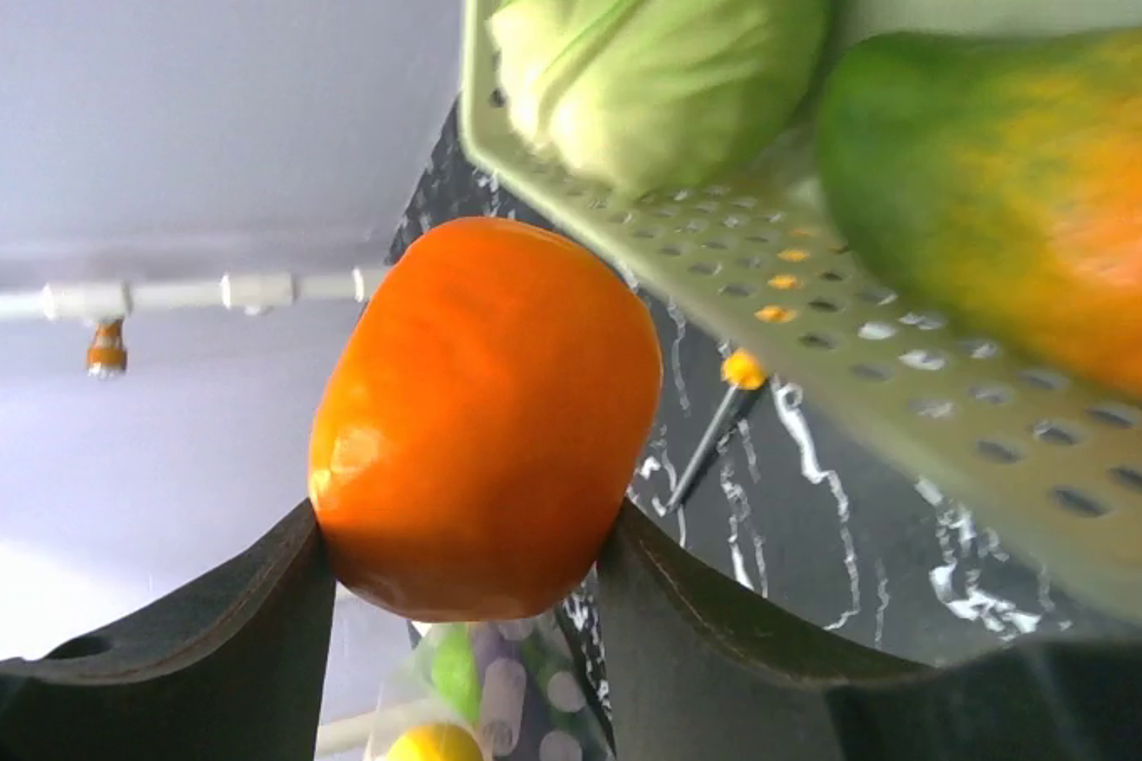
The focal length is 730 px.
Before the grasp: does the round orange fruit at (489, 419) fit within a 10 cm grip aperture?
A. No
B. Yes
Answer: B. Yes
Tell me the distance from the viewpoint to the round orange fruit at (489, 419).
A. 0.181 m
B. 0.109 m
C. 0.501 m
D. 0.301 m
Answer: B. 0.109 m
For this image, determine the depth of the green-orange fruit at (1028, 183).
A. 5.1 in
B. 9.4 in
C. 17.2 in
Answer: A. 5.1 in
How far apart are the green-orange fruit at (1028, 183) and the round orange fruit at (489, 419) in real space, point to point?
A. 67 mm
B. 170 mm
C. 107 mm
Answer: C. 107 mm
